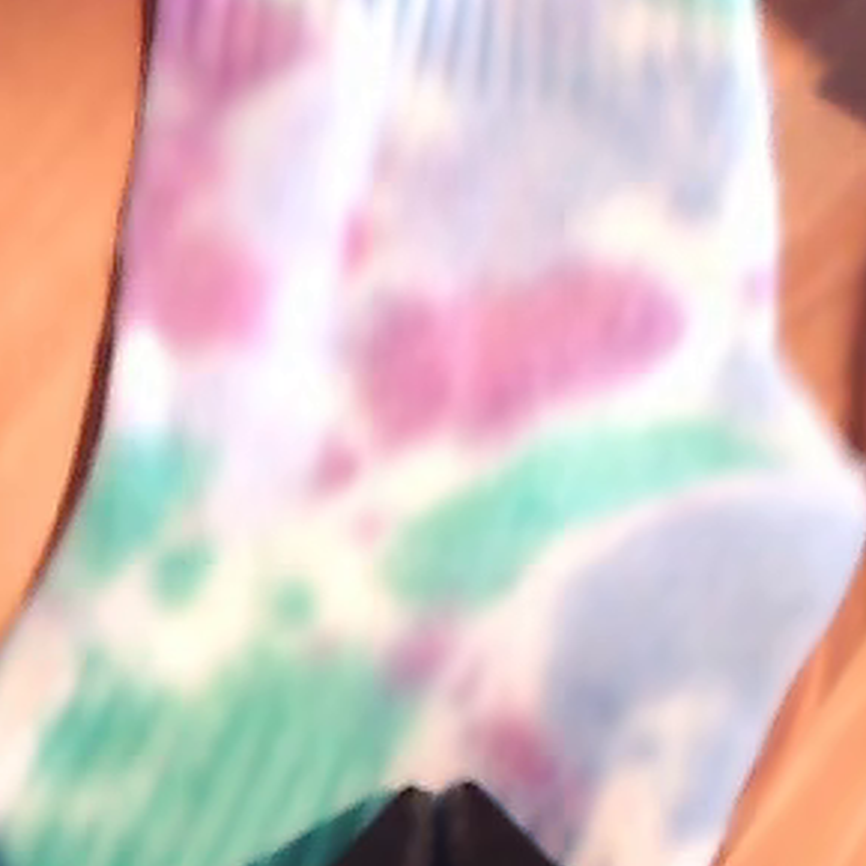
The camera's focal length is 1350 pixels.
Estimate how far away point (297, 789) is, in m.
0.140
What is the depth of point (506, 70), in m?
0.154
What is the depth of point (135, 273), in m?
0.142
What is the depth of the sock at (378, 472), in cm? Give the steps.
Real span: about 8.2 cm
Edge pixels: (109, 395), (834, 605)
Span in the image = sqrt((834 - 109)^2 + (605 - 395)^2) = 755 px
Distance = focal length * real span / span in the image = 1350 * 8.2 / 755 = 14.7 cm
